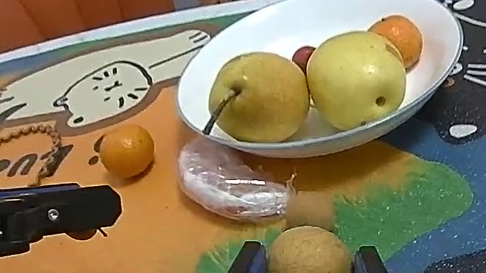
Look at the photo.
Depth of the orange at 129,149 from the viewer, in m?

~0.373 m

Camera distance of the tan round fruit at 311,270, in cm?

~13.3 cm

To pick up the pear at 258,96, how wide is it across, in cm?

~6.1 cm

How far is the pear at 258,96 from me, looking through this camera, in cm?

~31.0 cm

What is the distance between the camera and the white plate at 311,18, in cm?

~46.0 cm

